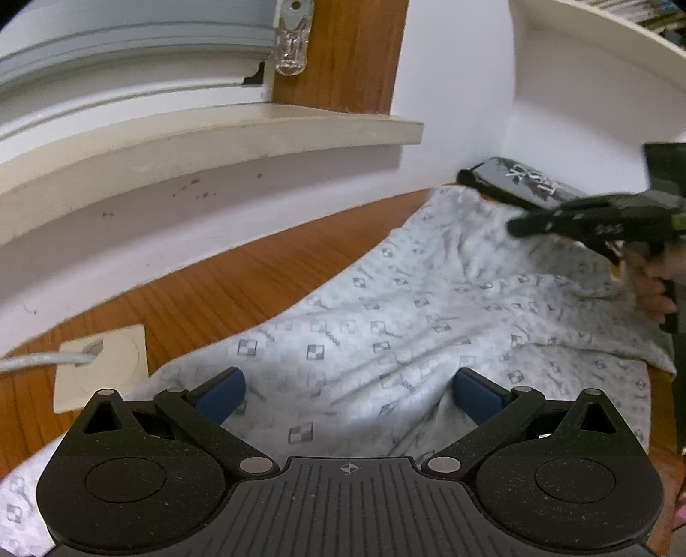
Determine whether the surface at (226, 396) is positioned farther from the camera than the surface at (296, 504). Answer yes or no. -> yes
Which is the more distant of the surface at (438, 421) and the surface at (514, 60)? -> the surface at (514, 60)
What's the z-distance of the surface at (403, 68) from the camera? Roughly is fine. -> roughly 297 mm
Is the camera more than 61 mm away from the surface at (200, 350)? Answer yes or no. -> yes
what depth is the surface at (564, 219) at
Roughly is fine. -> roughly 208 mm
